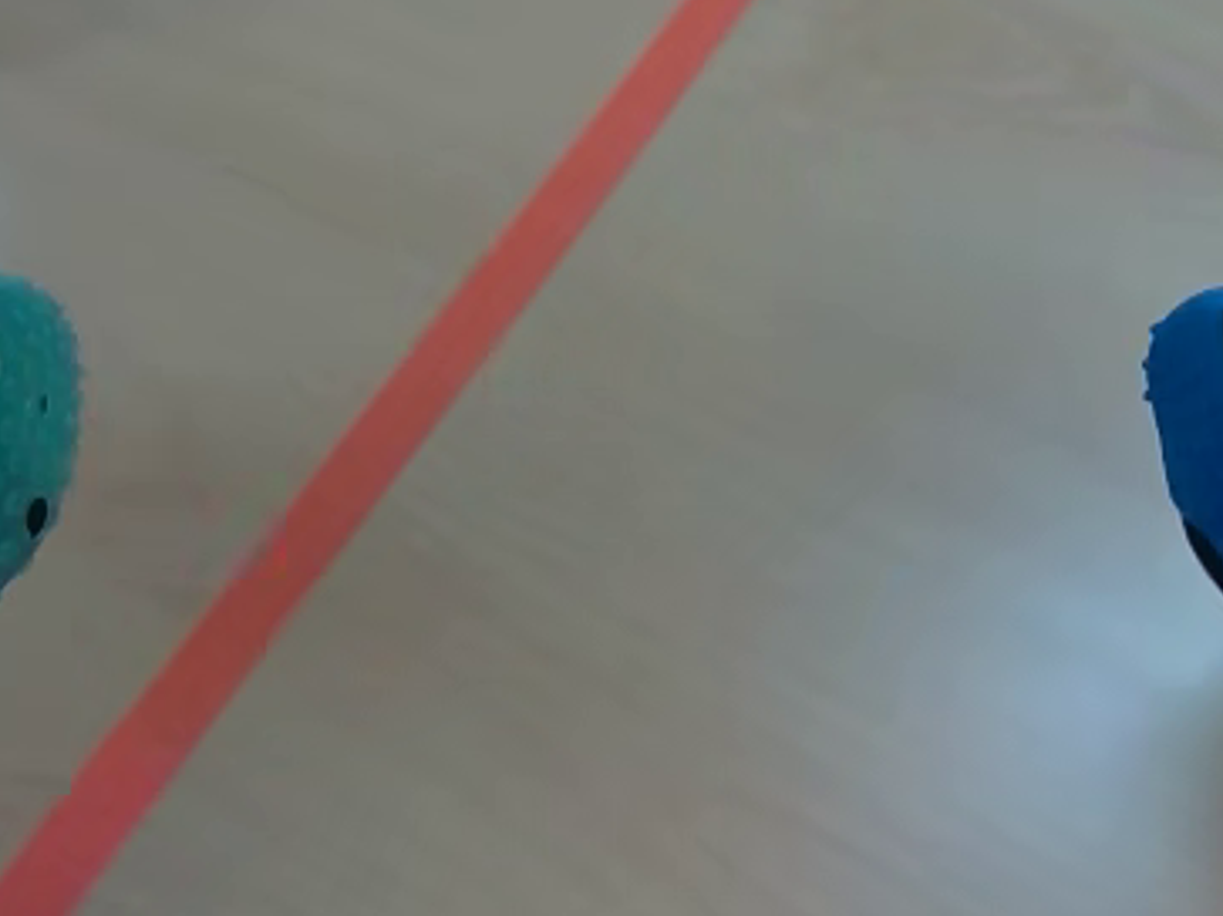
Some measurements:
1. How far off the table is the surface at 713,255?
0.0 centimetres
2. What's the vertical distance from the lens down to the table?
31.6 centimetres
